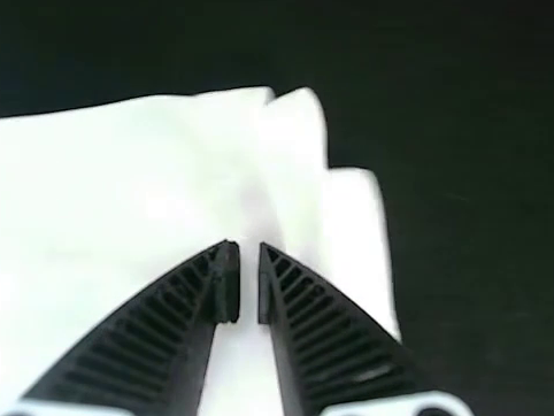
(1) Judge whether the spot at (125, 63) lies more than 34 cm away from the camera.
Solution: no
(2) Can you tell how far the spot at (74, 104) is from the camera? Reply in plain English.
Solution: Close to 15.7 cm.
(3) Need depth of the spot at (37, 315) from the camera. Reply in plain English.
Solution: Depth: 14.1 cm.
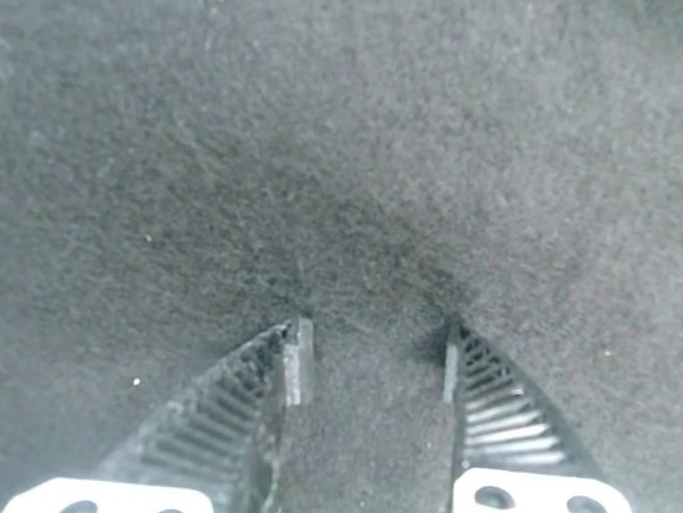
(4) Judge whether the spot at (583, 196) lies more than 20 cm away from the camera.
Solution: no
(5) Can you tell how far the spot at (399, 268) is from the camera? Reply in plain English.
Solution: Close to 11.6 cm.
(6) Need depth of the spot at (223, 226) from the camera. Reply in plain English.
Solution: Depth: 11.3 cm.
